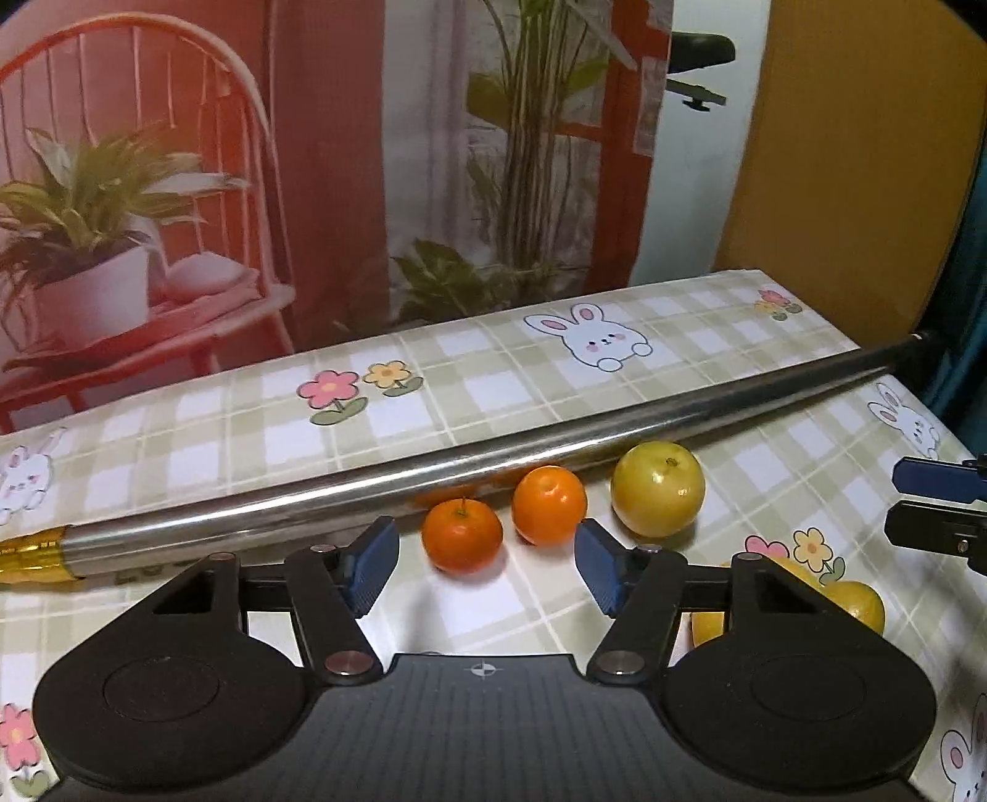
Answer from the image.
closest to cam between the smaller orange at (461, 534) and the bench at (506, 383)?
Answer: smaller orange
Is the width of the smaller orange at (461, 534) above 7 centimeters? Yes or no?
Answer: No.
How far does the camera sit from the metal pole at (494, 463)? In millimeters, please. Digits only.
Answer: 208
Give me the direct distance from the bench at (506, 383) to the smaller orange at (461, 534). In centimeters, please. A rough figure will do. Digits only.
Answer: 13
